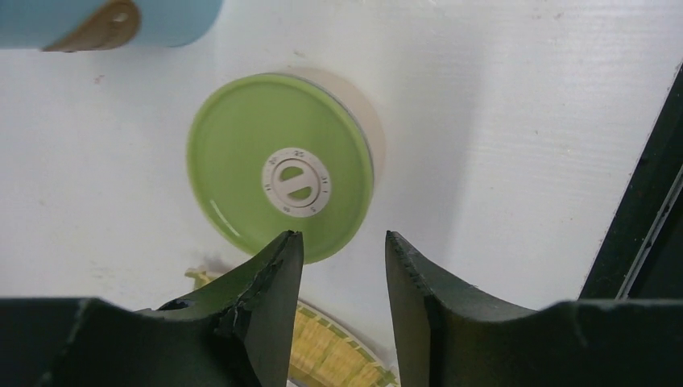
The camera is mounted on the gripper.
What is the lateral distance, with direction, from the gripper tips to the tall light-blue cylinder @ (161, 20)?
left: 4.3 in

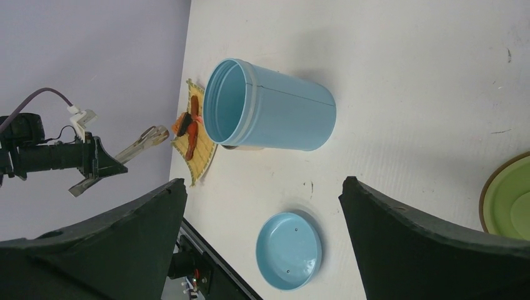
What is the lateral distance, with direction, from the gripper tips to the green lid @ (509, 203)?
right: 8.2 in

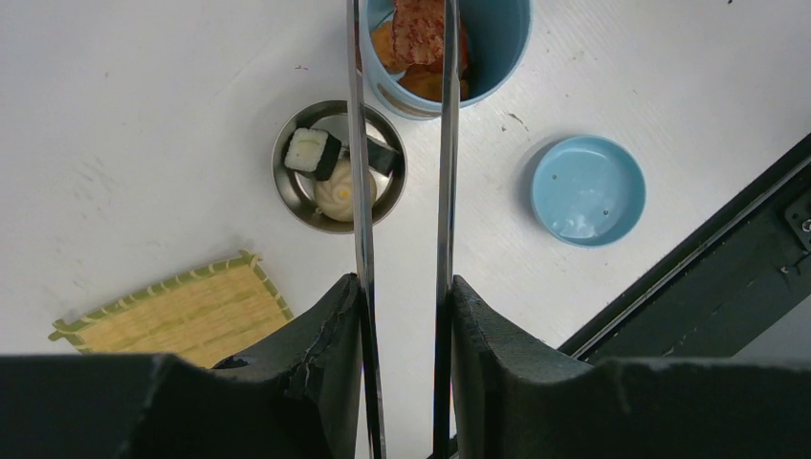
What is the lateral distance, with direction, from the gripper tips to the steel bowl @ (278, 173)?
left: 4.8 in

